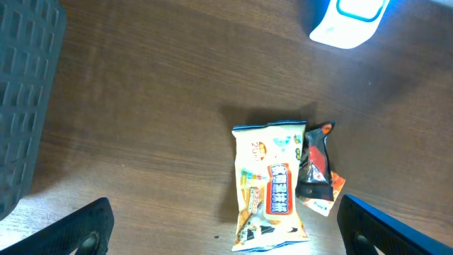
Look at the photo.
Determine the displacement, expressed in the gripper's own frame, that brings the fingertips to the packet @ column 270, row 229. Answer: 6.8 cm to the right, 23.2 cm down and 18.5 cm forward.
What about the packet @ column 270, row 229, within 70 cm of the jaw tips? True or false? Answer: True.
